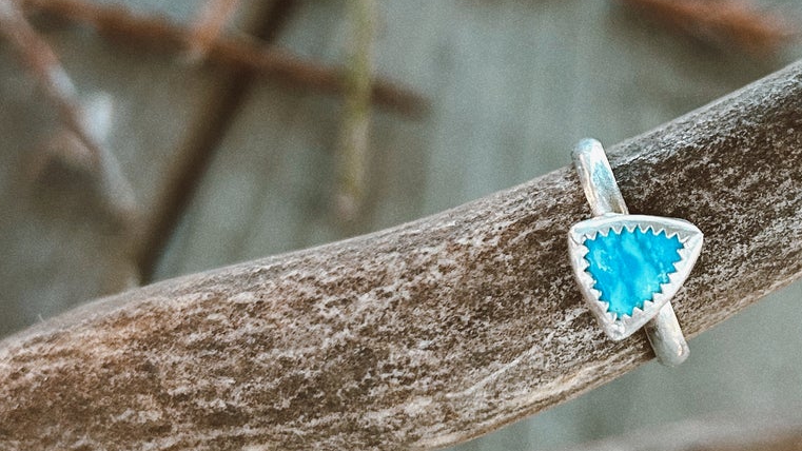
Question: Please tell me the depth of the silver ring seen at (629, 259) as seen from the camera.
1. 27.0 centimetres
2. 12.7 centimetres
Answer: 2

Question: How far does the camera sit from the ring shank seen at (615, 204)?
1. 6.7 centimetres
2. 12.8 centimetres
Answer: 2

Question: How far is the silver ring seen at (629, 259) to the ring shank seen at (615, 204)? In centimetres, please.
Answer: 0.4 centimetres

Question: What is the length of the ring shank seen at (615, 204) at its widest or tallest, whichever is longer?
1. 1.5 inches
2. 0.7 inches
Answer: 2

